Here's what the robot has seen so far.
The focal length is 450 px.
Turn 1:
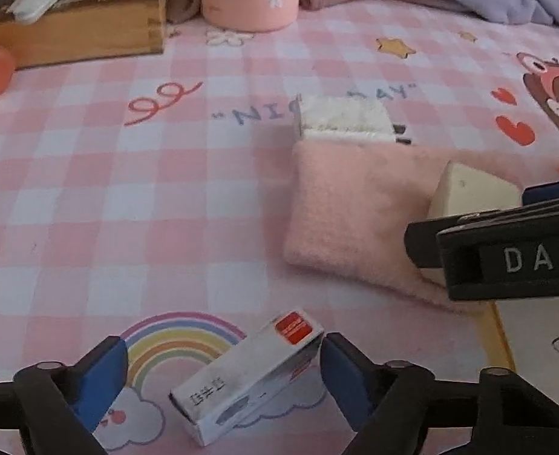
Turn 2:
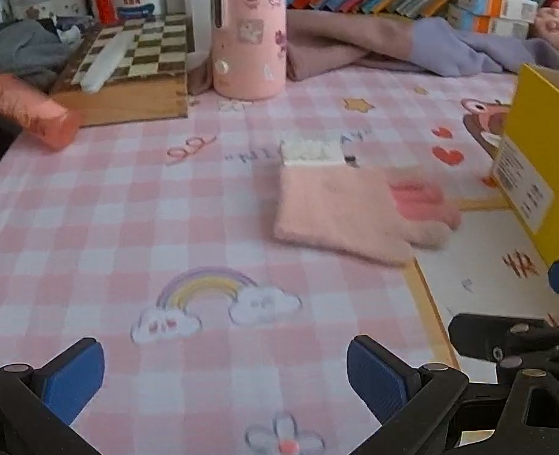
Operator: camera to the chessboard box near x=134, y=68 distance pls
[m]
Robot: 0.452
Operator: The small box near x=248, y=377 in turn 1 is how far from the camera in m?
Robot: 0.137
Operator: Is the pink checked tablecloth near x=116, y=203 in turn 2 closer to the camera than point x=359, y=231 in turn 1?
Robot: nope
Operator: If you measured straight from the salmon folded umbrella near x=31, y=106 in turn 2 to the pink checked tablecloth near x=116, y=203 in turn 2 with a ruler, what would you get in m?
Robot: 0.152
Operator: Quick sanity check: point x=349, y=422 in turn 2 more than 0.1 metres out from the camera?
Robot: yep
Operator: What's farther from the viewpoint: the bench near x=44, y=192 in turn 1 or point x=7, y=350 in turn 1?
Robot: bench near x=44, y=192 in turn 1
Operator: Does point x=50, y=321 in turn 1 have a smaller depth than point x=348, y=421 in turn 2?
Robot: yep
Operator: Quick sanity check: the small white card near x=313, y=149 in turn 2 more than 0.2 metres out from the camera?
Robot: yep
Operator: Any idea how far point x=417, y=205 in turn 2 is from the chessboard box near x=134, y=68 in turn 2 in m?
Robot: 0.324
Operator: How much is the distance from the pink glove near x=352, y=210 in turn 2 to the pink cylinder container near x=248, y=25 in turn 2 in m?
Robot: 0.239
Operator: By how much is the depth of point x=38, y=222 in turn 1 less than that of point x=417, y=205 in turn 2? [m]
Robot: 0.141
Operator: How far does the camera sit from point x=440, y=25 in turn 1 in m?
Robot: 0.406
